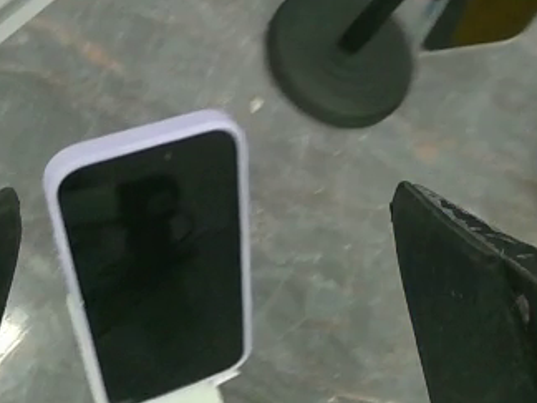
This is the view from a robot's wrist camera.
What sign is the phone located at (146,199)'s horizontal offset from centre if rightward counts as positive, positive or negative? negative
If the left and right halves of the photo were swapped, would the part of the pale lavender case located at (179,128) end up in the left half? no
